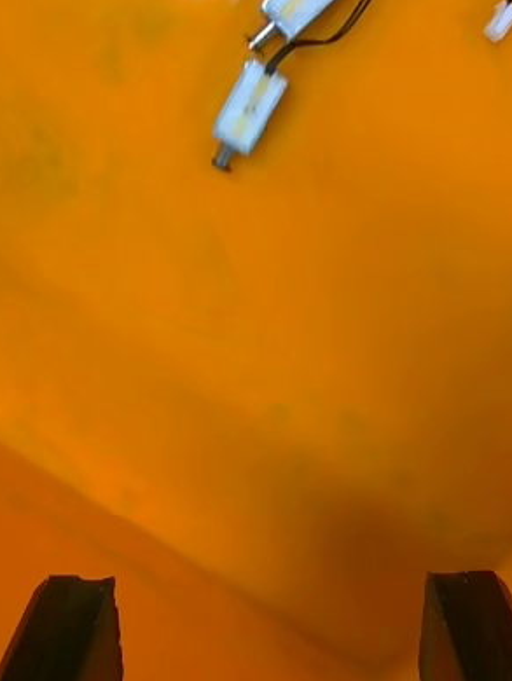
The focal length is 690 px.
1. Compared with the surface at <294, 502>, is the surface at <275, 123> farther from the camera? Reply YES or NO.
NO.
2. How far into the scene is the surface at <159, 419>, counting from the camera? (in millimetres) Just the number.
209
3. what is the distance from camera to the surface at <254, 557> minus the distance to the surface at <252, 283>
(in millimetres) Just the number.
33
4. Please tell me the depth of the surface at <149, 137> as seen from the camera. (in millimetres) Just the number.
178
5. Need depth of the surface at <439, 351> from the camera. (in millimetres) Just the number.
194
